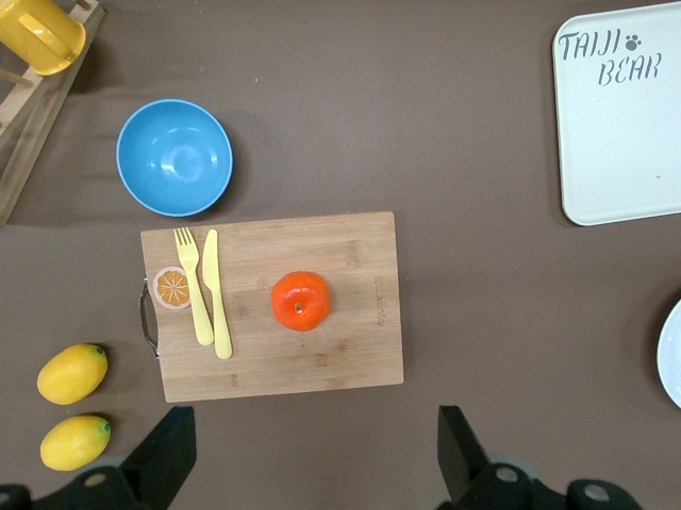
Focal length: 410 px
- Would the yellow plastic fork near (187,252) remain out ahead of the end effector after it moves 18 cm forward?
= yes
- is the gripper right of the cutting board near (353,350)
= no
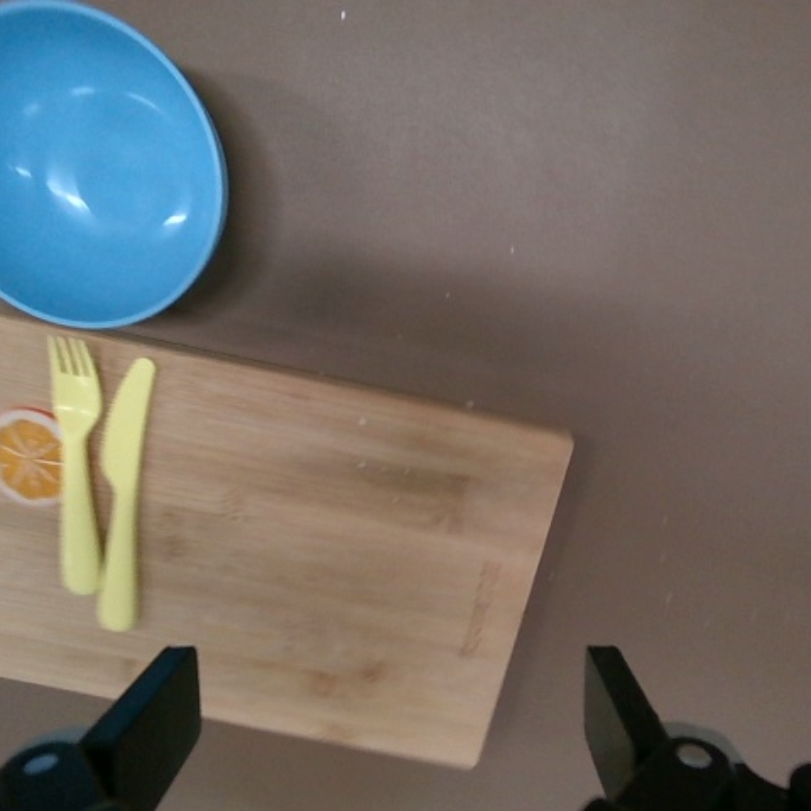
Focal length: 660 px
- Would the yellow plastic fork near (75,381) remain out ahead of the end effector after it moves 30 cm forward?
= no
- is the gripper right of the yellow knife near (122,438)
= yes
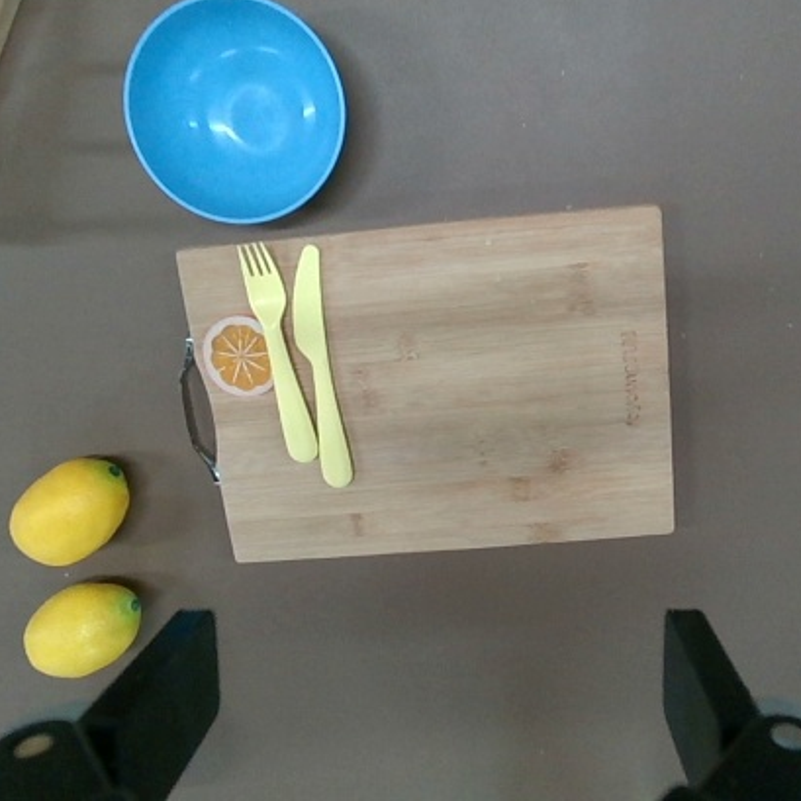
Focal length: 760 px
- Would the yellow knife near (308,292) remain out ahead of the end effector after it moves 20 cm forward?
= yes
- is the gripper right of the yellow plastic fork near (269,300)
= yes
